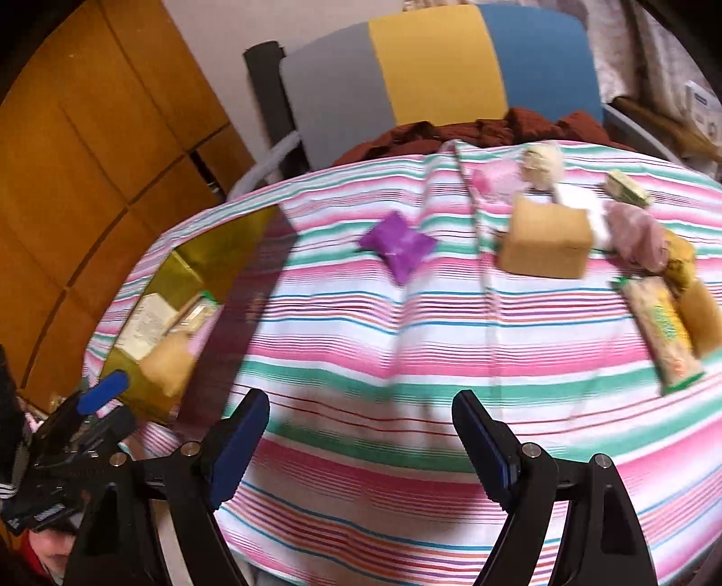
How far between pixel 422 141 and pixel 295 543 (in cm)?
73.2

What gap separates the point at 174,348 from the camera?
245 millimetres

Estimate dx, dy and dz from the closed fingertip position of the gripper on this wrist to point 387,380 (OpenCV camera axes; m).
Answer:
(0.019, 0.009, 0.065)

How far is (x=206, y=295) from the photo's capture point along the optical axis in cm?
31.7

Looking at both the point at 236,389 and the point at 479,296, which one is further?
the point at 236,389

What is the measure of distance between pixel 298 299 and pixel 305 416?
0.12 metres

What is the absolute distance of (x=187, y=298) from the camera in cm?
38.2

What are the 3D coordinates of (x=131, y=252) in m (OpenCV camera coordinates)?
(-0.830, -0.233, 0.742)

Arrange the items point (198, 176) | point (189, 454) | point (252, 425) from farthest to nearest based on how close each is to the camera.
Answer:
point (198, 176) > point (252, 425) > point (189, 454)

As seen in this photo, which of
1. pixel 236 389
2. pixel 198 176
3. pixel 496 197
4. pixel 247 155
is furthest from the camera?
pixel 247 155

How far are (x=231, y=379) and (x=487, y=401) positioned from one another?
208mm

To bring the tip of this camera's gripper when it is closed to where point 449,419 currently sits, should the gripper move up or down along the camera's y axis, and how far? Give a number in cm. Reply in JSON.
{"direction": "down", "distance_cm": 2.7}

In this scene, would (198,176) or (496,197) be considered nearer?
(496,197)

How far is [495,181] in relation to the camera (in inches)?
9.67

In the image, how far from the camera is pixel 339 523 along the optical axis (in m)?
0.14

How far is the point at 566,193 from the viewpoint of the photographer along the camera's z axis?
222 mm

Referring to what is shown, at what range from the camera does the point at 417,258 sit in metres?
0.24

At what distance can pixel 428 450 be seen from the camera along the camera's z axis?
0.484 ft

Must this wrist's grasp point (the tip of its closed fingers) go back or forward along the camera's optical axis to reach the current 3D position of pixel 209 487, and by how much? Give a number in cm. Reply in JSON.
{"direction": "back", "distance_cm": 7.0}

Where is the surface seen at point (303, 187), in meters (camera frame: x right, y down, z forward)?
(-0.096, -0.223, 0.439)

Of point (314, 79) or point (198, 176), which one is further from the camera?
point (198, 176)

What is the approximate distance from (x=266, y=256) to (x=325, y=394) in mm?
165

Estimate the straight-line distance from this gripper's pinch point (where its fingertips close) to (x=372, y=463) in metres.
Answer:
0.06

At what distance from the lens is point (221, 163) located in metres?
1.09

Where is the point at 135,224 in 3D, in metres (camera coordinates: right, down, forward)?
(-0.833, -0.340, 0.739)

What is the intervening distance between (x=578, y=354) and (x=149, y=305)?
0.48 m

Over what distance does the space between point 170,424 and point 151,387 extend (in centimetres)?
11.7
